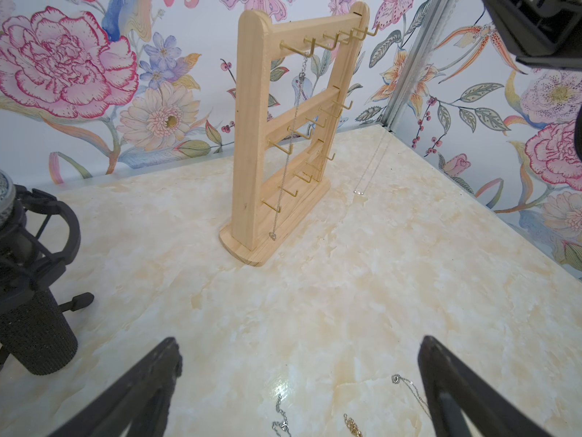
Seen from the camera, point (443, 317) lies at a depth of 0.368 m.
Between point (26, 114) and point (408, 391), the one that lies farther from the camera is point (26, 114).
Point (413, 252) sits 0.439 m from the camera.
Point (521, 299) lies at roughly 0.411 m from the camera.
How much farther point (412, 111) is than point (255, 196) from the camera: 0.443 m.
